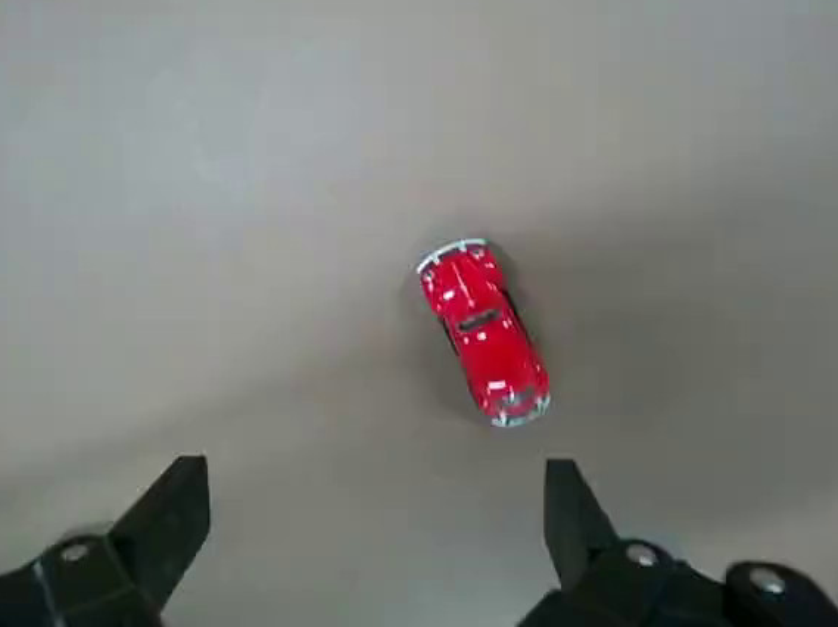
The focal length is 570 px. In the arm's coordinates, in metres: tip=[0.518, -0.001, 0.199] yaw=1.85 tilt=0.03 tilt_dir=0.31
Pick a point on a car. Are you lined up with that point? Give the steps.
Car: pixel (485, 331)
Where the gripper would land: (402, 311)
Offset right in the picture ≈ 0.047 m
Offset up in the picture ≈ -0.004 m
Picture right, in the arm's axes = (cos(yaw), sin(yaw)) = (cos(1.85), sin(1.85)) = (-0.276, 0.961)
Picture up, in the arm's axes = (-sin(yaw), cos(yaw)) = (-0.961, -0.276)
Move = offset right × picture right + offset up × picture up = 0.047 × (-0.276, 0.961) + (-0.004) × (-0.961, -0.276) = (-0.009, 0.046) m
New position = tip + move = (0.518, -0.001) + (-0.009, 0.046) = (0.509, 0.045) m
Length of the move = √((-0.009)² + 0.046²) = 0.047 m
Lined up (within 0.02 m)? 0.047 ≥ 0.02, so no
